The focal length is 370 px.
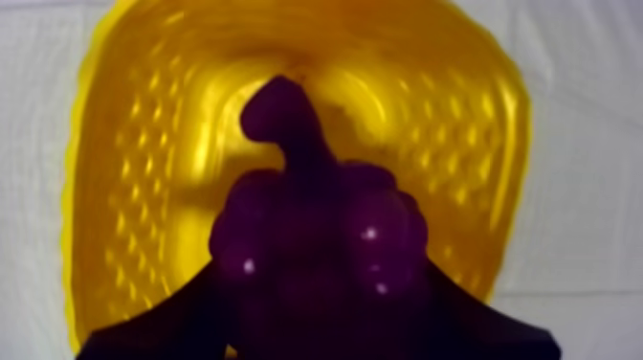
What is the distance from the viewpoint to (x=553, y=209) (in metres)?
0.262

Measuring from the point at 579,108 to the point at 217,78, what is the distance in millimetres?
275

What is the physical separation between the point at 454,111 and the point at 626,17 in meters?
0.256

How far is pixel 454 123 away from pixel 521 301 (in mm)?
179

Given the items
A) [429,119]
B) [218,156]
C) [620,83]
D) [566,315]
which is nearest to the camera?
[429,119]

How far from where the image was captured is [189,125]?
0.204 metres

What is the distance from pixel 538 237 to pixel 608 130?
0.119 meters

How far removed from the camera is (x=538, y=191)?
0.258 metres

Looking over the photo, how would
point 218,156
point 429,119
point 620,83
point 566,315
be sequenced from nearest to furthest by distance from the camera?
point 429,119 < point 218,156 < point 620,83 < point 566,315

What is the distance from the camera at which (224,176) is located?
0.226m

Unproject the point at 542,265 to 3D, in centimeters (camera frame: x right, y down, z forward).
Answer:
(17.4, 7.0, 26.8)

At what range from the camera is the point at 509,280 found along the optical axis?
266mm

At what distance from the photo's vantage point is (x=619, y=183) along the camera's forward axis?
0.269 meters

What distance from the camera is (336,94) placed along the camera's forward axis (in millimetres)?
214

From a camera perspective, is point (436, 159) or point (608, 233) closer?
point (436, 159)

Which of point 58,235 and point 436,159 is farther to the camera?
point 58,235

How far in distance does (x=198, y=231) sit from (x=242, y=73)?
0.101 metres

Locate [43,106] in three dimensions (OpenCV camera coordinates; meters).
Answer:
(-0.211, -0.055, 0.209)

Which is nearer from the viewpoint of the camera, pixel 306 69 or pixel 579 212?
pixel 306 69

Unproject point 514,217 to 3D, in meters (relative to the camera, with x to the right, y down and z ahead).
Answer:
(0.139, 0.028, 0.259)

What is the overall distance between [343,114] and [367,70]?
0.097 ft

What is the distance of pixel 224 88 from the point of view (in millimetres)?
212

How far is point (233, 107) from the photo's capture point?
21.9 cm
